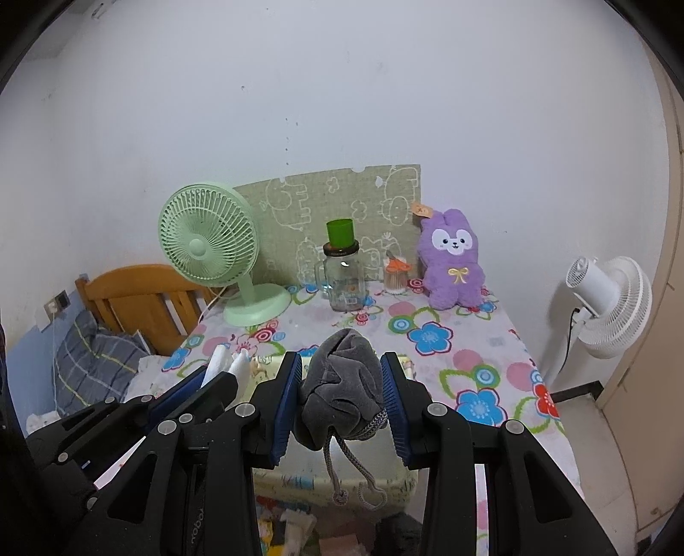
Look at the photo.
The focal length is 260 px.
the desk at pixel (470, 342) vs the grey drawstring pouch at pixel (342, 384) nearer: The grey drawstring pouch
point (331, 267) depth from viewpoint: 52 centimeters
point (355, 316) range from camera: 54 centimeters
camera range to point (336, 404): 10 centimeters
